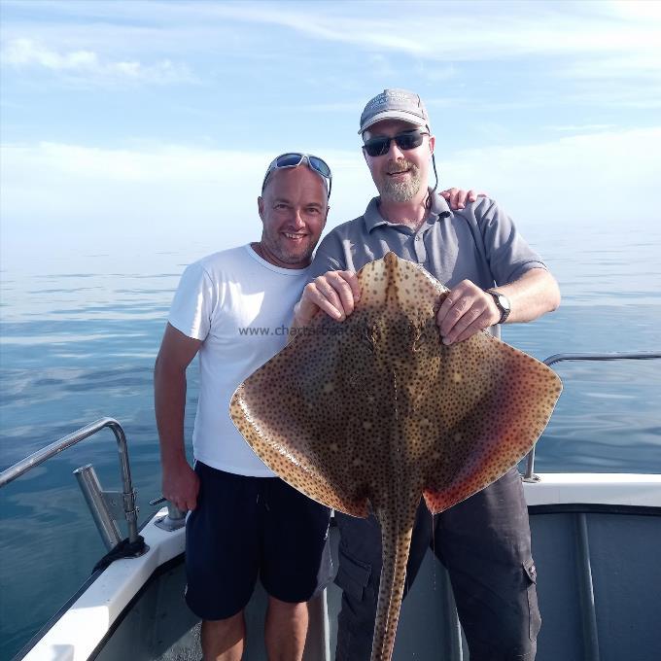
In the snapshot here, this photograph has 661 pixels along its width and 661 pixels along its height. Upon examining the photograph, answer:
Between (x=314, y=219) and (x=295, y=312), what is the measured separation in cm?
89

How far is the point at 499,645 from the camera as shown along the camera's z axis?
2.61m

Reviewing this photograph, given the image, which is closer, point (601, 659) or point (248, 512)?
point (248, 512)

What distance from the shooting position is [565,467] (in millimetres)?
8352

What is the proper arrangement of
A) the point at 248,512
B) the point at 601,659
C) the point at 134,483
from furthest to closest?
the point at 134,483 > the point at 601,659 > the point at 248,512

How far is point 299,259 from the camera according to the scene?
2949 millimetres

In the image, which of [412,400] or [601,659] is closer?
[412,400]

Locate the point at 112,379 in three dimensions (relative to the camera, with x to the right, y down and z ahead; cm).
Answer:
(-485, 109, 1260)

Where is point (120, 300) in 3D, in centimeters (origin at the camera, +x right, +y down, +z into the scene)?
(-882, -124, 2377)

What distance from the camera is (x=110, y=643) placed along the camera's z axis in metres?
2.76

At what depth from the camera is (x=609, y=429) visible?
955 cm

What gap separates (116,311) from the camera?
21156 mm

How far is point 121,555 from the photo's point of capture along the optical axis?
3.11 meters

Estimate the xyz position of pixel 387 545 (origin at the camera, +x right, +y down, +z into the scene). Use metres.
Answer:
(0.21, 0.78, 2.05)

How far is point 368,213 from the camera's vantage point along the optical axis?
2979mm

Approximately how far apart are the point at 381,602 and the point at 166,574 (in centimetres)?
186

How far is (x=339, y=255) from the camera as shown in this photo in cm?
280

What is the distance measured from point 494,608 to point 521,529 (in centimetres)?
38

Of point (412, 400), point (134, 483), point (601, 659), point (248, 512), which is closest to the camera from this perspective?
point (412, 400)

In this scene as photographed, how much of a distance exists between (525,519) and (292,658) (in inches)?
59.0

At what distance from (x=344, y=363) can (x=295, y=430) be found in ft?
1.03

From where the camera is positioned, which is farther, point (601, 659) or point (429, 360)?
point (601, 659)

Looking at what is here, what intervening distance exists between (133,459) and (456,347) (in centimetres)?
789
